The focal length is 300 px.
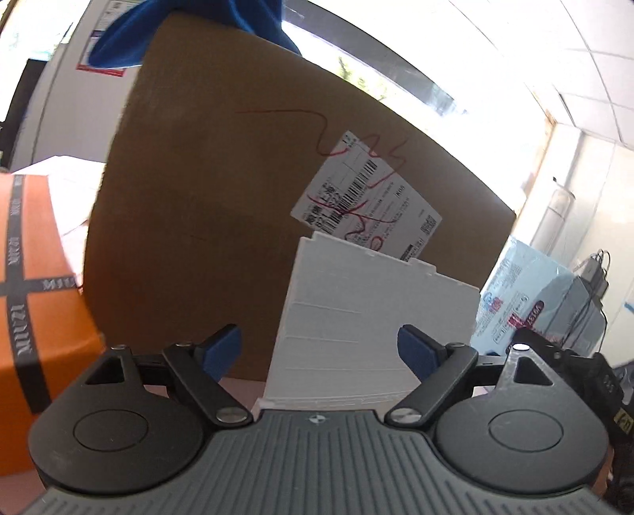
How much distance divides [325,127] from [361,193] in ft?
0.195

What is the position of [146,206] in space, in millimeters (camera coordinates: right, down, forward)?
(-116, -35, 174)

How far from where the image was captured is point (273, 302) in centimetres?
24.3

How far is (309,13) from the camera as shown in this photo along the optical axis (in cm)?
248.7

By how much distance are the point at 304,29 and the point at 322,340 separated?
3512 mm

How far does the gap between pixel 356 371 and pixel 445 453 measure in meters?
0.150

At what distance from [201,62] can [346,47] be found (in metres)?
3.338

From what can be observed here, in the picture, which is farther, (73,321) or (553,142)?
(553,142)

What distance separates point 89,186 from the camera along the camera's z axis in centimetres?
49.3

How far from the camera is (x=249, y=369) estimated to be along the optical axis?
0.903 ft

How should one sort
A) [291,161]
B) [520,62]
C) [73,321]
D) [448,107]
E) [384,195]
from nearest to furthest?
[73,321] → [291,161] → [384,195] → [520,62] → [448,107]

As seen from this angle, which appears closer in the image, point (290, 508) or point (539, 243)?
point (290, 508)

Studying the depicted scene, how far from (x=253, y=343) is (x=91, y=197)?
0.485 meters

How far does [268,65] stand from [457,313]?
0.248 meters

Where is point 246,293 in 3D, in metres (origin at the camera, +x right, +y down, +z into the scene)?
(-0.057, 0.028, 0.231)

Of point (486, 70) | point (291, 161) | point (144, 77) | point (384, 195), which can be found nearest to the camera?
point (144, 77)

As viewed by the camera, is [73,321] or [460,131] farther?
[460,131]

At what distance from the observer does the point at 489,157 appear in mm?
2506

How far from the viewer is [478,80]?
2301mm

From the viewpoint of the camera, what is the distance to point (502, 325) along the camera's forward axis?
19.15 inches

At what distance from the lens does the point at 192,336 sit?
0.236m

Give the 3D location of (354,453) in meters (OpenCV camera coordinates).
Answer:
(0.007, 0.037, 0.047)

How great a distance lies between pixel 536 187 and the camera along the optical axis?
2.450 m
